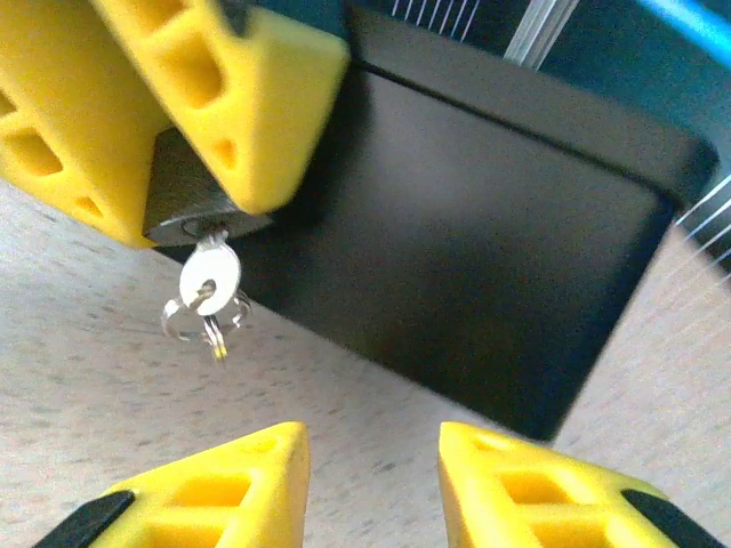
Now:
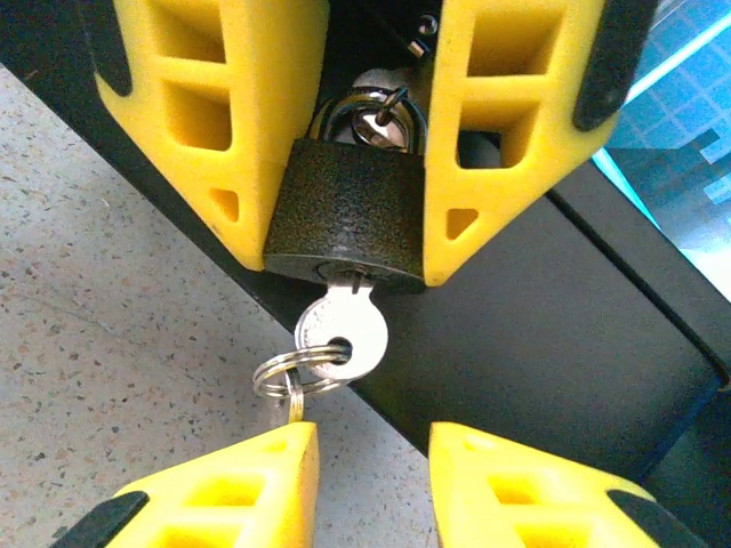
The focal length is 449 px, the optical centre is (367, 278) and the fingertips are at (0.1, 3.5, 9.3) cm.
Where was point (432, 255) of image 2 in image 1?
[230, 186]
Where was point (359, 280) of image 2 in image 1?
[216, 229]
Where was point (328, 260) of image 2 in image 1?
[181, 222]
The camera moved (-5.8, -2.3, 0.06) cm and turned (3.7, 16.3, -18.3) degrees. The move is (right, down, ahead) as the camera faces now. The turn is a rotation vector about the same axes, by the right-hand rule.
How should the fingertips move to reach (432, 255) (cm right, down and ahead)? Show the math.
Match in image 1: (230, 186)
Lens distortion: small
With the camera's turn undone = (230, 186) rotated by (-3.7, -16.3, 18.3) degrees = (116, 141)
Shift in x = 116 - 432 = -316 px
Pixels from centre = 116 - 367 = -251 px
Depth = (focal length × move right - pixels from centre × move ahead) / shift = (449 × (-5.8) - (-251) × 0.06) / (-316) = (-2604.2 - (-15.06)) / (-316) = -2589.14 / (-316) = 8.2 cm
Right of the camera = (x - centre x) × depth / focal length = (432 - 367) × 8.2 / 449 = 1.2 cm
Down from the camera = (y - centre y) × depth / focal length = (255 - 278) × 8.2 / 449 = -0.4 cm
Offset = (right, down, depth) - fingertips = (1.2, -0.4, 8.2) - (0.1, 3.5, 9.3) = (1.1, -3.9, -1.1) cm
Between the fingers? no
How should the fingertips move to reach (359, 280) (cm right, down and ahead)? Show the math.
Match in image 1: (216, 229)
Lens distortion: small
With the camera's turn undone = (216, 229) rotated by (-3.7, -16.3, 18.3) degrees = (82, 180)
Shift in x = 82 - 359 = -277 px
Pixels from centre = 82 - 367 = -285 px
Depth = (focal length × move right - pixels from centre × move ahead) / shift = (449 × (-5.8) - (-285) × 0.06) / (-277) = (-2604.2 - (-17.1)) / (-277) = -2587.1 / (-277) = 9.3 cm
Right of the camera = (x - centre x) × depth / focal length = (359 - 367) × 9.3 / 449 = -0.2 cm
Down from the camera = (y - centre y) × depth / focal length = (280 - 278) × 9.3 / 449 = 0.0 cm
Offset = (right, down, depth) - fingertips = (-0.2, 0.0, 9.3) - (0.1, 3.5, 9.3) = (-0.3, -3.5, 0.0) cm
Between the fingers? no
